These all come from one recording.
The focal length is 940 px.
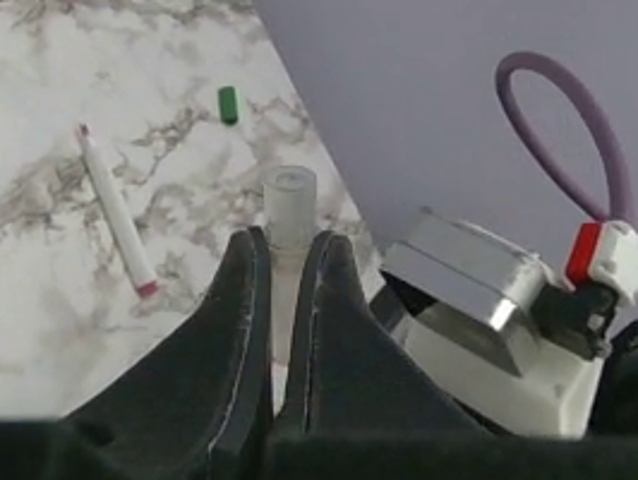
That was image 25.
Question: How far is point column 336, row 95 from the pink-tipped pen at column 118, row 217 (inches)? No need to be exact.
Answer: 14 inches

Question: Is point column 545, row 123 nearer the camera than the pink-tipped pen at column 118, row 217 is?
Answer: no

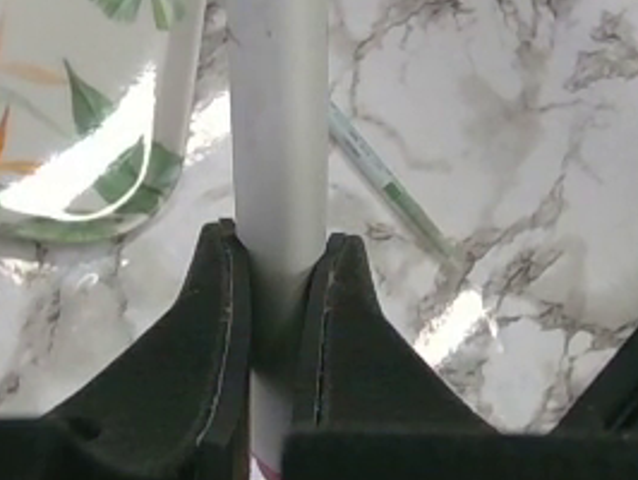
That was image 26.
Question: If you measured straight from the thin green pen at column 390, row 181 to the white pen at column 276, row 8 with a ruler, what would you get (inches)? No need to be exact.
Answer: 14 inches

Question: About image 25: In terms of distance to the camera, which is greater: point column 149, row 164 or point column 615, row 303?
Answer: point column 149, row 164

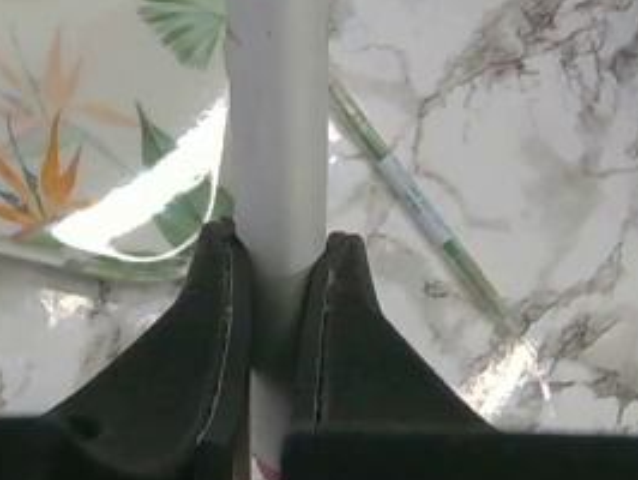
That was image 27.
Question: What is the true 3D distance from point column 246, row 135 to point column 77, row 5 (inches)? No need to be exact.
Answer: 13 inches

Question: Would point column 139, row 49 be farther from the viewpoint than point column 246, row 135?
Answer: yes

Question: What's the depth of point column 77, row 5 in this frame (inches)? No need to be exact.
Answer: 16 inches

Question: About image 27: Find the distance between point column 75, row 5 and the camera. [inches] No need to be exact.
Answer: 16 inches

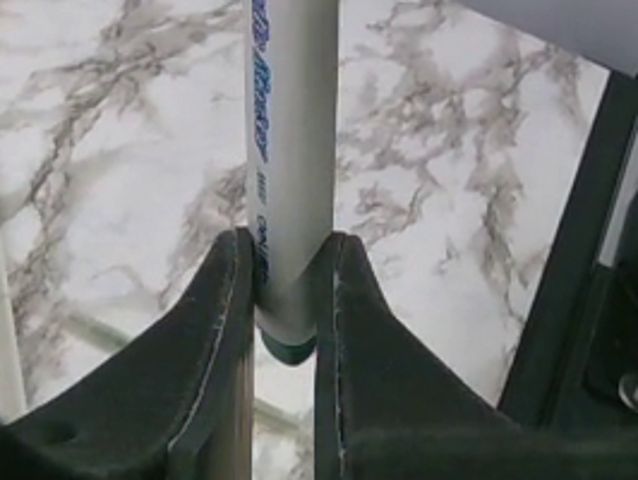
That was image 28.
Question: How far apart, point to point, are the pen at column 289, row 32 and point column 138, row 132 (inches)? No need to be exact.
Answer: 21 inches

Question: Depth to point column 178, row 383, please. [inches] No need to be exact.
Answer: 4 inches

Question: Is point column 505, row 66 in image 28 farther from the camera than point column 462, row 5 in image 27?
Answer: yes

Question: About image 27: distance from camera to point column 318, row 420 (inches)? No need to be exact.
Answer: 3 inches

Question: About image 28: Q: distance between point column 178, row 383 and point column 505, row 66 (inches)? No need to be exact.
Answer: 29 inches

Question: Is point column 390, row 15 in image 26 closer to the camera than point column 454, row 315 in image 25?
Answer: no

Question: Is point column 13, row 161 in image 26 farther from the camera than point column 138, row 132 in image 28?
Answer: no

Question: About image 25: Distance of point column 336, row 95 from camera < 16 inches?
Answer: no

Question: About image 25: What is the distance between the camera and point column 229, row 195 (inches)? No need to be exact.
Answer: 28 inches

